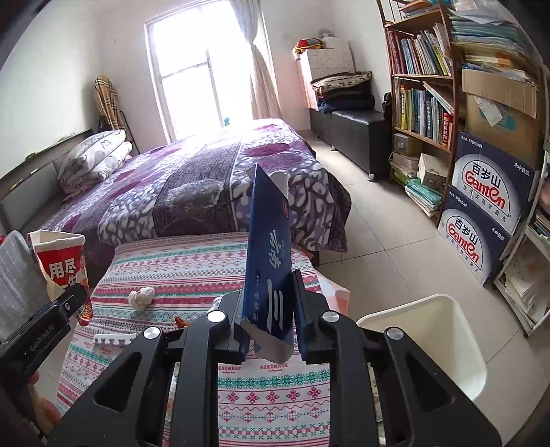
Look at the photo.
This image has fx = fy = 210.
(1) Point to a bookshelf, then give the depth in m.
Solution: column 419, row 86, 0.69 metres
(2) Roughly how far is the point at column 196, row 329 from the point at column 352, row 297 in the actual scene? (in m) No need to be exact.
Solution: 0.65 metres
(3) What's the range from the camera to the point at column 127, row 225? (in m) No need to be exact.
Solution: 0.58 metres
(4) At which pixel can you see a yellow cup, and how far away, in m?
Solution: not in view
